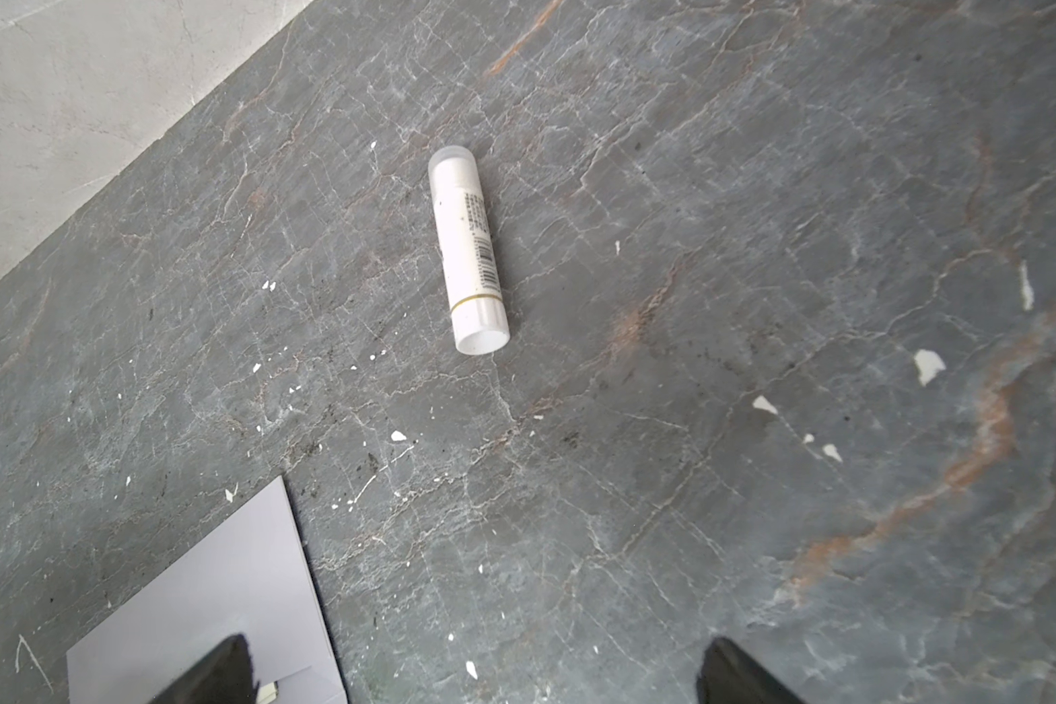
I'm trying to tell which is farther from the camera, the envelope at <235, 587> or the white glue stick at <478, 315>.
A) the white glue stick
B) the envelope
B)
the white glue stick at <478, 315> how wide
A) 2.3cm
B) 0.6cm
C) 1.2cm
A)
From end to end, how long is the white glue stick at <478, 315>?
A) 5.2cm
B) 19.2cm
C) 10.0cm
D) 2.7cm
C)
